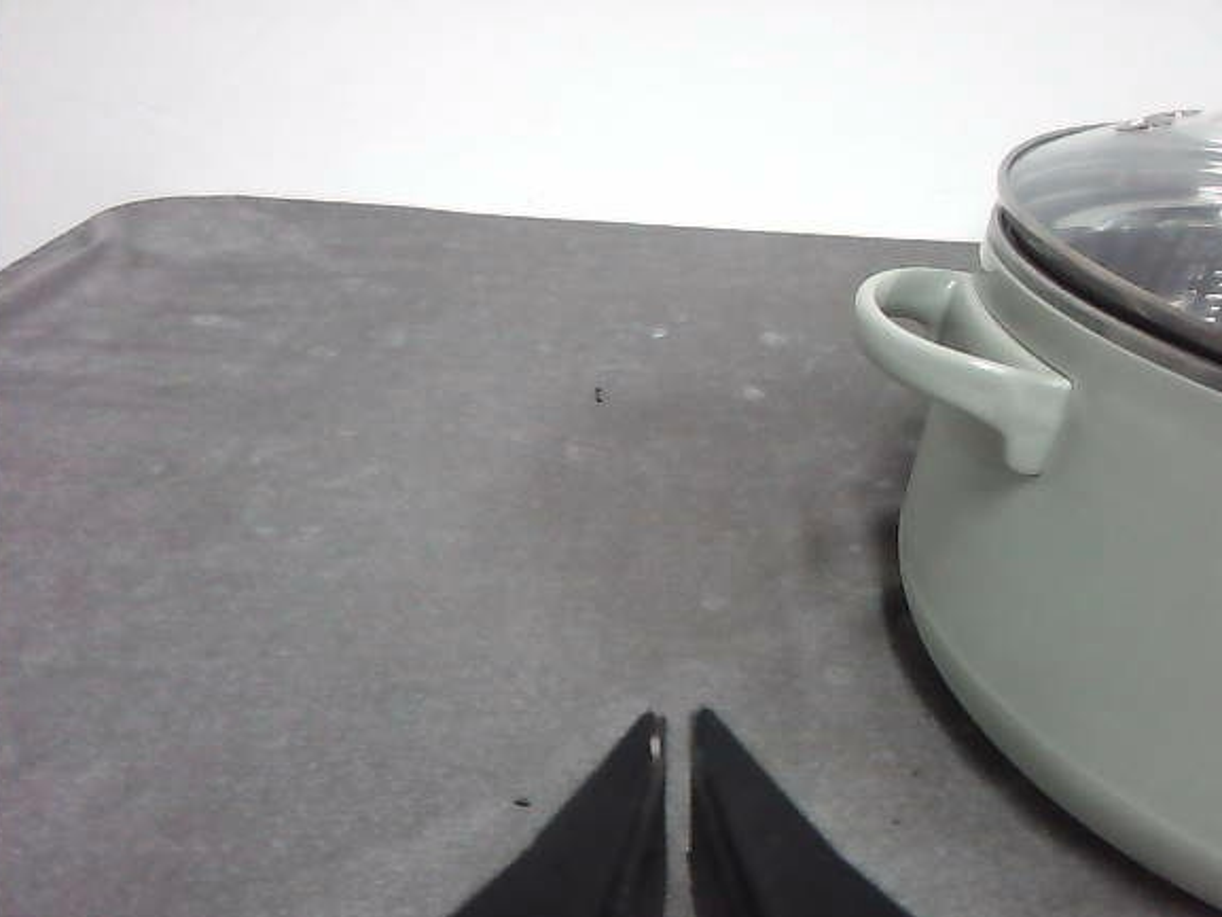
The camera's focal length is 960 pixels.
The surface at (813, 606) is 0.0 centimeters above the work surface.
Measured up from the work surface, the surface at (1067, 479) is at 10.5 centimeters.
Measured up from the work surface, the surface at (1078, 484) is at 10.5 centimeters.
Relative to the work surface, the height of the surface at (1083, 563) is 8.8 centimeters.
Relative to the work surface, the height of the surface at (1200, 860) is 3.4 centimeters.
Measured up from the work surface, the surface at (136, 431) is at 0.0 centimeters.
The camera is 21.1 centimeters above the work surface.
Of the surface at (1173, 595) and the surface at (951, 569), the surface at (1173, 595) is higher.
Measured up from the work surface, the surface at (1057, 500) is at 9.8 centimeters.
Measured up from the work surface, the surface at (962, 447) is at 9.1 centimeters.
